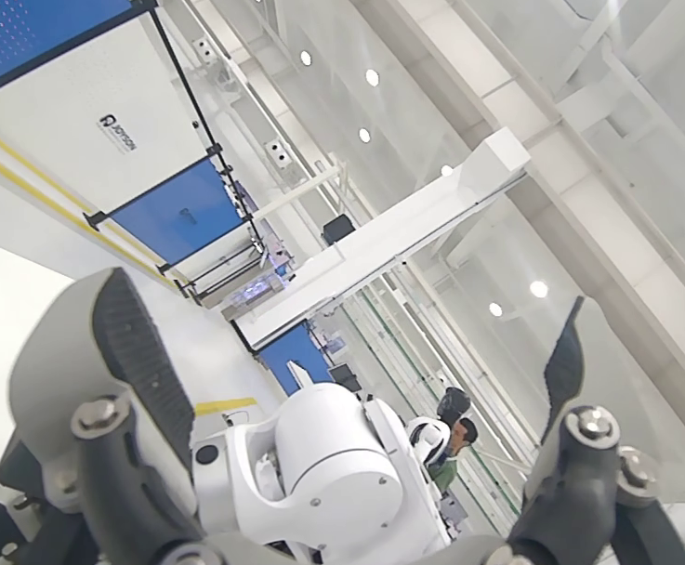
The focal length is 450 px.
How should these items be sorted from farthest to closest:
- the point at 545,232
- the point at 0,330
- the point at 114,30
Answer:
1. the point at 545,232
2. the point at 114,30
3. the point at 0,330

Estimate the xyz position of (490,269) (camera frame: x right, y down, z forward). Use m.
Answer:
(2.097, -0.175, 6.222)

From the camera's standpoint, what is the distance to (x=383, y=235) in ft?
16.356

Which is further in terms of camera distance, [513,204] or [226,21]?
[226,21]

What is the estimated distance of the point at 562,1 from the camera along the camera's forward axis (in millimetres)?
3797

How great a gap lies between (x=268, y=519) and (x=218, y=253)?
15.756 feet

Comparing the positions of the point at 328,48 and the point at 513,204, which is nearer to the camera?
the point at 513,204

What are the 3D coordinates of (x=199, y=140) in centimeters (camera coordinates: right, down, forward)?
(-106.2, -105.6, 331.0)

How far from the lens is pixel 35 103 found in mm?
2365

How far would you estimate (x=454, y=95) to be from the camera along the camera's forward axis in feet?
16.526

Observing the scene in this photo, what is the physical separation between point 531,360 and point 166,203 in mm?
5180

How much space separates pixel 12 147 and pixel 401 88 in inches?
168.62

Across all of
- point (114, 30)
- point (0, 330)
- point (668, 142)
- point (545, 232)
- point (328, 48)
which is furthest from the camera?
point (328, 48)

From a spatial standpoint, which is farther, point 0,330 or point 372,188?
point 372,188

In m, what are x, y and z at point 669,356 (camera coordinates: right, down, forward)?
(3.489, 0.796, 4.534)

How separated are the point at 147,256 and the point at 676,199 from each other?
4.921 m

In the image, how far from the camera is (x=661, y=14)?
3169 millimetres

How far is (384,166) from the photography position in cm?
657.5

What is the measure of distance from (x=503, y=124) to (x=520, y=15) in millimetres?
1048

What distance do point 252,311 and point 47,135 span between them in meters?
2.955

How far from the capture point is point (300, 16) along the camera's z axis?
614.5 centimetres

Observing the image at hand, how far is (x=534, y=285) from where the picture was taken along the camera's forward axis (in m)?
5.627

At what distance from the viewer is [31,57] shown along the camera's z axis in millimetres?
2107
